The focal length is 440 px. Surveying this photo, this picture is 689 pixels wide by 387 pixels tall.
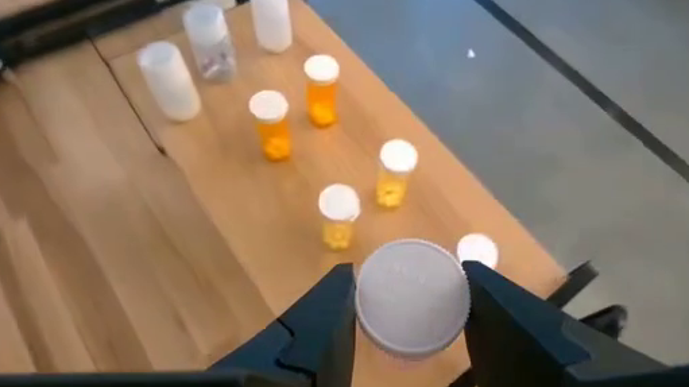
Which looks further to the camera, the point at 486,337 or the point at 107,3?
the point at 107,3

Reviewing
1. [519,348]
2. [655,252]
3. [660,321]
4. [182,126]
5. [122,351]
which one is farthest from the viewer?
[655,252]

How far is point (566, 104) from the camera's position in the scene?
172.0 centimetres

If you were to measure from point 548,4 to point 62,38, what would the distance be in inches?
79.77

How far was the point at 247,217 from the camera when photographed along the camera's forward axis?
34.2 cm

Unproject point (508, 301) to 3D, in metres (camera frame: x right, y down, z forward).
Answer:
(0.031, 0.020, 0.079)

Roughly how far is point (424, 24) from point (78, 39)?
5.029 feet

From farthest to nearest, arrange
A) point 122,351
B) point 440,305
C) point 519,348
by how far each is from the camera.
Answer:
point 122,351, point 440,305, point 519,348

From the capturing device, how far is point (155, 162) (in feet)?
1.75

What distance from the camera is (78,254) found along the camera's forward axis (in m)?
0.48

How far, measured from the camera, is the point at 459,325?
9.5 cm

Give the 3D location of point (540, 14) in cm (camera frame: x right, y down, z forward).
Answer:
(89.3, -81.9, 195.9)

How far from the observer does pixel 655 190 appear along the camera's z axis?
1.56 m

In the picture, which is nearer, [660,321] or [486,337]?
[486,337]

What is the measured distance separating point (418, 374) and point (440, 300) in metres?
0.22

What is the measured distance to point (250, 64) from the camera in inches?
16.30

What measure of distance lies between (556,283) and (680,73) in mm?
2102

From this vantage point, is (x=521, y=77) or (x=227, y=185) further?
(x=521, y=77)

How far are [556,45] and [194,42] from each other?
191.2 cm

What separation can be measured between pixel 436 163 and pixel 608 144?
1.59 metres

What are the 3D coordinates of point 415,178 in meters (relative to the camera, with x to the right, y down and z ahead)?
(0.060, -0.012, 0.362)

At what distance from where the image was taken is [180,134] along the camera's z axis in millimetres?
377

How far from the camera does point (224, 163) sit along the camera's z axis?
36.4cm
